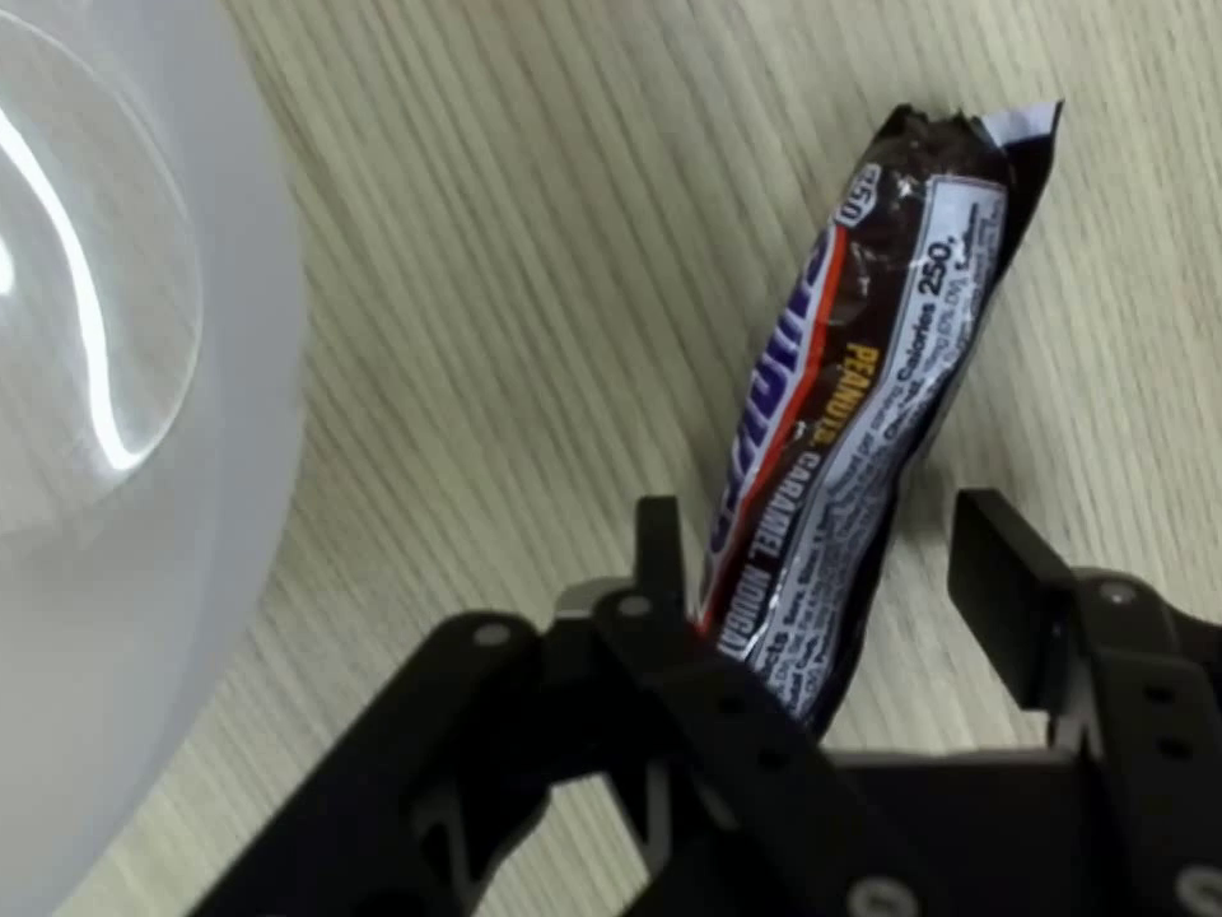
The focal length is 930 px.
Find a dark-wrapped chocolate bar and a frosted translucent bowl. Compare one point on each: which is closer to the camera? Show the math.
Dark-wrapped chocolate bar: at (861, 364), depth ~ 15.8 cm
Frosted translucent bowl: at (68, 282), depth ~ 18.0 cm
Comparison: 15.8 < 18.0
Closer: dark-wrapped chocolate bar
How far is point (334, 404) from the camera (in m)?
0.184
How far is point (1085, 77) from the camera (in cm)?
16.5
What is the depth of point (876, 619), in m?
0.190
